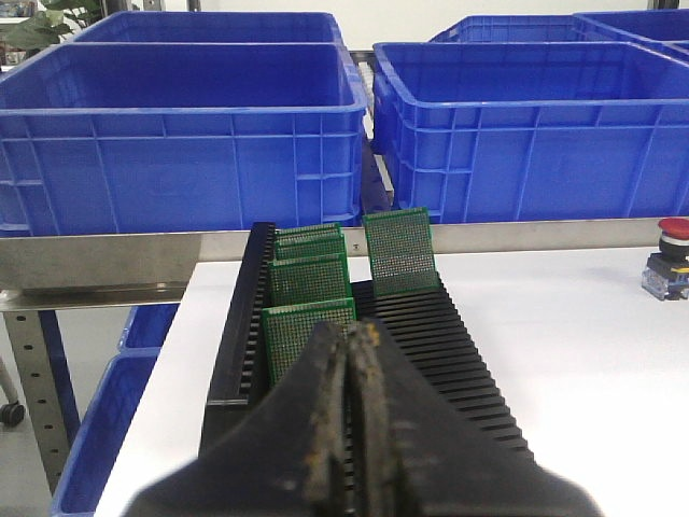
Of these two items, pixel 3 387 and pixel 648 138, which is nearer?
pixel 648 138

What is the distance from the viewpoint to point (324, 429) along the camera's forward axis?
74 millimetres

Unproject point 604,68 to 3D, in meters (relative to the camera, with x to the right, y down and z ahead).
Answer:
(0.415, -0.266, 0.854)

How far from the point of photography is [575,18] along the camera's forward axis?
1.096m

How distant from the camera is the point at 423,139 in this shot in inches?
22.47

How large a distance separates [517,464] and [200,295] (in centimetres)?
49.9

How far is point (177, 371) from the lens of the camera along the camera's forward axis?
1.383ft

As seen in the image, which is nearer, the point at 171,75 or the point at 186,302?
the point at 186,302

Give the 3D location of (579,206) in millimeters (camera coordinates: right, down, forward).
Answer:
(279, -34, 633)

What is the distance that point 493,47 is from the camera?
2.700 feet

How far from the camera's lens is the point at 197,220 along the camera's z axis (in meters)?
0.596

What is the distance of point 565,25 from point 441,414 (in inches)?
76.16

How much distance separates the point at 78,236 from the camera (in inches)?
22.83

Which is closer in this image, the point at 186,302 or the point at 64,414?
the point at 186,302

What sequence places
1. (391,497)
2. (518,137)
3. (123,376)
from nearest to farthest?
(391,497) → (518,137) → (123,376)

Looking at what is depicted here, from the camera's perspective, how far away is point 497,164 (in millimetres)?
594

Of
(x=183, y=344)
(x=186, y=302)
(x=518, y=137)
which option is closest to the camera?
(x=183, y=344)

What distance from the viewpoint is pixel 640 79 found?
0.815m

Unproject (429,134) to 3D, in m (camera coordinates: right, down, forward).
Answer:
(0.090, -0.108, 0.566)

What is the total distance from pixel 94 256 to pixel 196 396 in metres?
0.278

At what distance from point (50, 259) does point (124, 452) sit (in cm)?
32.6

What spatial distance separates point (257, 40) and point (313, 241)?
0.759 metres

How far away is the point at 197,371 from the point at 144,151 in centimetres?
24.8
